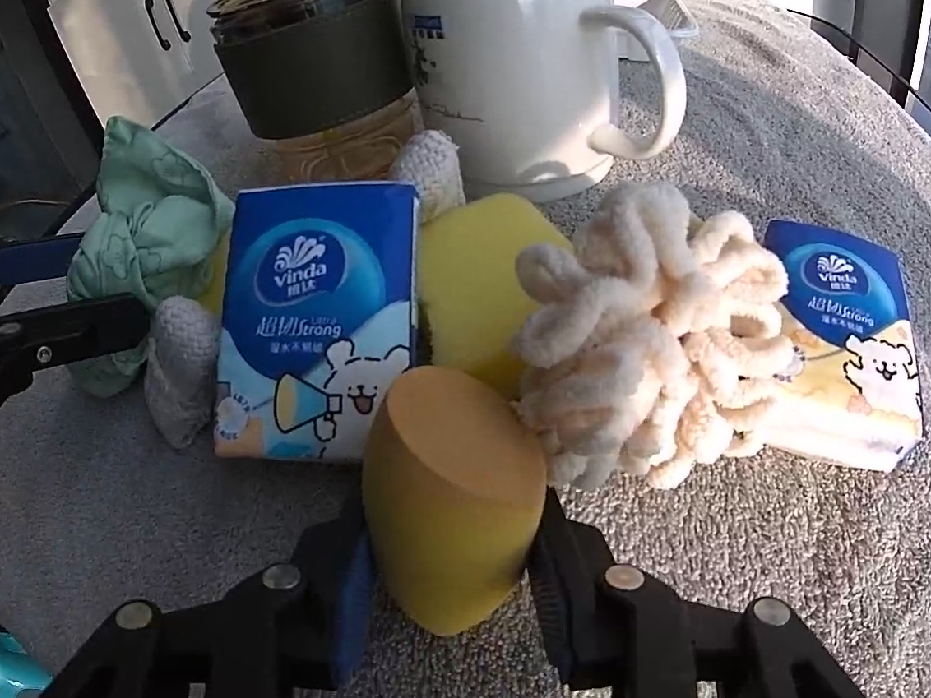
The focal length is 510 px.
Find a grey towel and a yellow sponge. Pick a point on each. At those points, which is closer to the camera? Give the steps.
Grey towel: pixel (43, 514), depth ≈ 14.8 cm
Yellow sponge: pixel (454, 473), depth ≈ 8.7 cm
Comparison: 8.7 < 14.8
Answer: yellow sponge
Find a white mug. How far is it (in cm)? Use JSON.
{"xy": [509, 39], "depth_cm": 15.1}
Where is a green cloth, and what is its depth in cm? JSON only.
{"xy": [157, 232], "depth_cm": 14.1}
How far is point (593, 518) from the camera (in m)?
0.120
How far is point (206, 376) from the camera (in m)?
0.137
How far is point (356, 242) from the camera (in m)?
0.126
